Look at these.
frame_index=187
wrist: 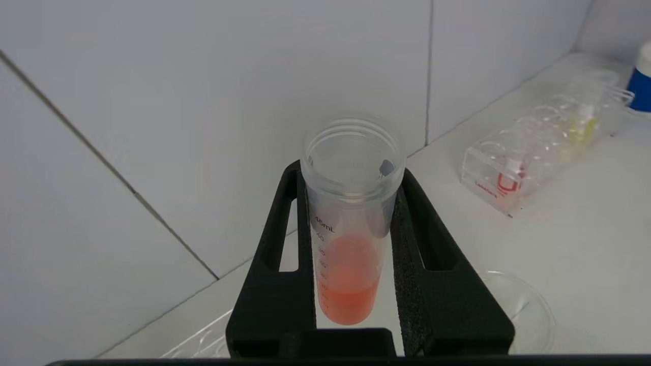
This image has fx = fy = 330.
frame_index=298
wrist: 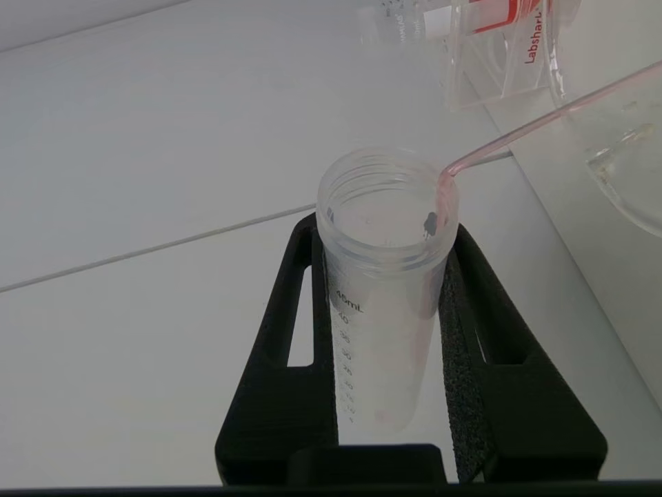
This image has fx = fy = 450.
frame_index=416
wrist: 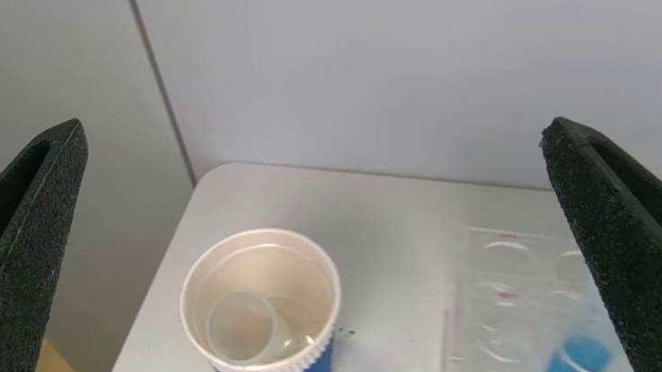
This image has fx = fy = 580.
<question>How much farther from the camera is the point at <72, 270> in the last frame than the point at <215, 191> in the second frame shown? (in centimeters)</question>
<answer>35.9</answer>
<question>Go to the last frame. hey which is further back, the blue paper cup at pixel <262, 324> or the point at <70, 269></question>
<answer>point at <70, 269></answer>
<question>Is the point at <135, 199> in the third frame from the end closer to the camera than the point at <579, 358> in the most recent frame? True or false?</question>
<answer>False</answer>
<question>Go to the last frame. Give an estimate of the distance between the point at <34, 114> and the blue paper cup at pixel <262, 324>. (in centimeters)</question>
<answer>36.6</answer>
